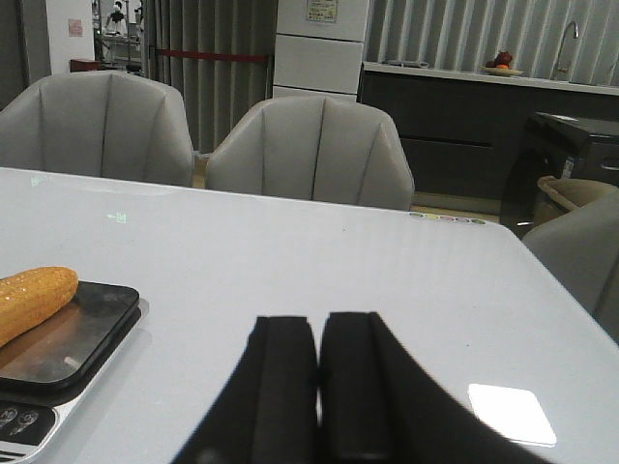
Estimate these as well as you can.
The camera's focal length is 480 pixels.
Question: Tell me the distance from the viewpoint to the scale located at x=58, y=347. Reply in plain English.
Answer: The range from the camera to the scale located at x=58, y=347 is 14.4 inches.

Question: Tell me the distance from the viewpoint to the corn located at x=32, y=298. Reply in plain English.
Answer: The range from the camera to the corn located at x=32, y=298 is 14.8 inches.

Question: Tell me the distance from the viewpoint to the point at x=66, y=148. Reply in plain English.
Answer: The range from the camera to the point at x=66, y=148 is 46.1 inches.

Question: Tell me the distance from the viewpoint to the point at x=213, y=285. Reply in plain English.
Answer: The range from the camera to the point at x=213, y=285 is 22.0 inches.

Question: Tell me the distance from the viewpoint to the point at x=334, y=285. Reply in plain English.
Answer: The range from the camera to the point at x=334, y=285 is 23.1 inches.

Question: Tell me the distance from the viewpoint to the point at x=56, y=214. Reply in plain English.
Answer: The range from the camera to the point at x=56, y=214 is 28.3 inches.

